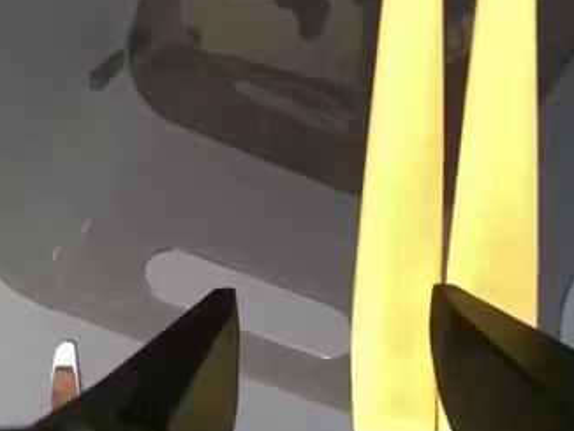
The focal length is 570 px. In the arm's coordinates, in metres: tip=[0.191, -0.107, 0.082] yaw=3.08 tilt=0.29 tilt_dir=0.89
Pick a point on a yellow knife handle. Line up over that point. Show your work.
Yellow knife handle: pixel (402, 206)
Going straight down, the gripper lands at: (356, 132)
Gap right in the image ≈ 0.012 m
Gap up in the image ≈ 0.019 m (measured parallel to the ground, though from here the point appears below the landing spot)
Image right, in the arm's axes = (cos(yaw), sin(yaw)) = (cos(3.08), sin(3.08)) = (-0.998, 0.062)
Image up, in the arm's axes = (-sin(yaw), cos(yaw)) = (-0.062, -0.998)
Move = gap right × image right + gap up × image up = 0.012 × (-0.998, 0.062) + 0.019 × (-0.062, -0.998) = (-0.013, -0.018) m
Target = tip + move = (0.191, -0.107) + (-0.013, -0.018) = (0.178, -0.125) m
Distance to move = √((-0.013)² + (-0.018)²) = 0.022 m
Lined up already (within 0.02 m)? 0.022 ≥ 0.02, so no
